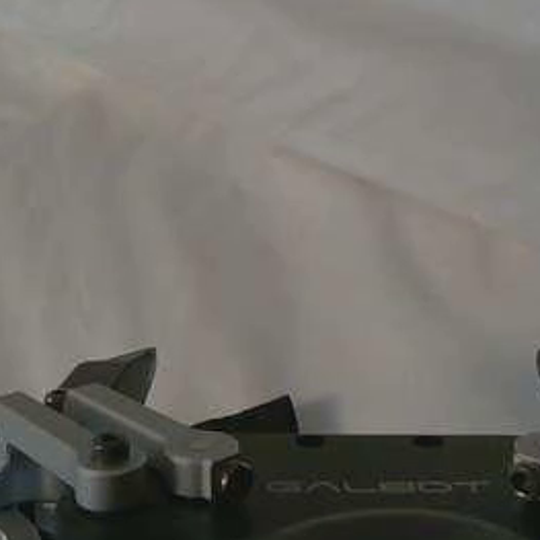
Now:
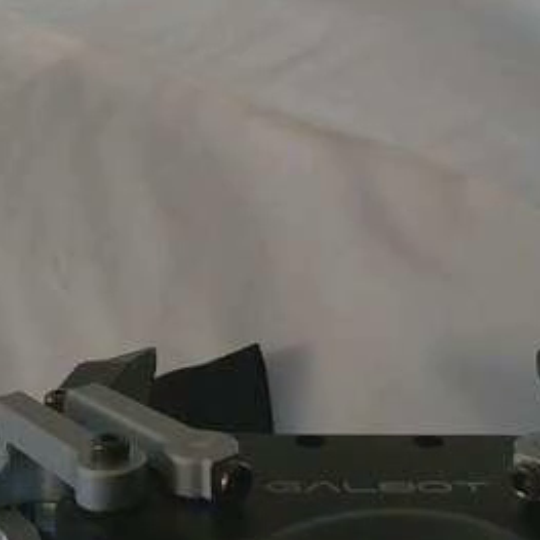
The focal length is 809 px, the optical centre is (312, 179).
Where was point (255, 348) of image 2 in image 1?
[286, 399]
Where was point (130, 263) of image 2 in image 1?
[154, 308]
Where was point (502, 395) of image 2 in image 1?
hidden
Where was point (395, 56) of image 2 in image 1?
[425, 105]
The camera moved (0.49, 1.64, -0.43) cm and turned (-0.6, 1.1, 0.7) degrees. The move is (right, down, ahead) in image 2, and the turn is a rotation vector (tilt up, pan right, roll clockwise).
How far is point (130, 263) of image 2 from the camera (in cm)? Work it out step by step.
Same point in image 1: (154, 308)
Lens distortion: small
Corrected for the turn = (154, 308) rotated by (0.6, -1.1, -0.7) degrees = (140, 302)
Disparity in y = 302 - 263 = 39 px
Pixels from centre = 302 - 179 = 123 px
Depth = (focal length * move down - pixels from centre * move ahead) / disparity = (809 * 1.64 - 123 * (-0.43)) / 39 = (1326.76 - (-52.89)) / 39 = 1379.65 / 39 = 35.4 cm
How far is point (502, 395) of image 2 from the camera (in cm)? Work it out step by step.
Same point in image 1: hidden, so can't triangulate
Estimated depth: about 25.4 cm
